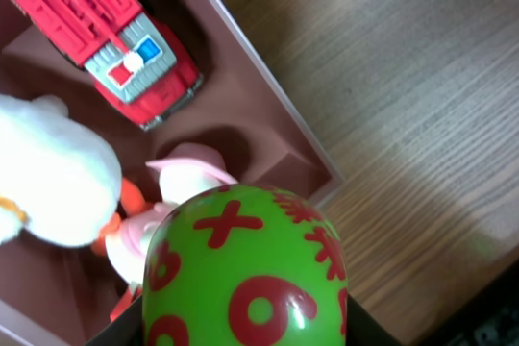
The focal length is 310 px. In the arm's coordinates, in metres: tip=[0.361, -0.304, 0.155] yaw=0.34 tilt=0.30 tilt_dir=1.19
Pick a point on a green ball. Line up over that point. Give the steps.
Green ball: at (244, 282)
Going straight down, the gripper lands at: (212, 182)
Gap right in the picture ≈ -0.006 m (as if seen from straight overhead; perspective puts the point's pixel right of the landing spot)
Gap up in the picture ≈ 0.021 m (as if seen from straight overhead; perspective puts the point's pixel below the landing spot)
Picture right, in the arm's axes = (cos(yaw), sin(yaw)) = (cos(0.34), sin(0.34)) = (0.943, 0.333)
Picture up, in the arm's axes = (-sin(yaw), cos(yaw)) = (-0.333, 0.943)
Move = gap right × picture right + gap up × picture up = -0.006 × (0.943, 0.333) + 0.021 × (-0.333, 0.943) = (-0.013, 0.018) m
Target = tip + move = (0.361, -0.304) + (-0.013, 0.018) = (0.348, -0.286) m
Distance to move = √((-0.013)² + 0.018²) = 0.022 m
Already lined up (within 0.02 m)? 0.022 ≥ 0.02, so no
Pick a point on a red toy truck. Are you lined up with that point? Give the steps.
Red toy truck: at (114, 41)
Going straight down, the gripper lands at: (212, 182)
Gap right in the picture ≈ -0.049 m
Gap up in the picture ≈ 0.082 m
Picture right, in the arm's axes = (cos(yaw), sin(yaw)) = (cos(0.34), sin(0.34)) = (0.943, 0.333)
Picture up, in the arm's axes = (-sin(yaw), cos(yaw)) = (-0.333, 0.943)
Move = gap right × picture right + gap up × picture up = -0.049 × (0.943, 0.333) + 0.082 × (-0.333, 0.943) = (-0.074, 0.061) m
Target = tip + move = (0.361, -0.304) + (-0.074, 0.061) = (0.287, -0.243) m
Distance to move = √((-0.074)² + 0.061²) = 0.096 m
Lined up (within 0.02 m)? 0.096 ≥ 0.02, so no
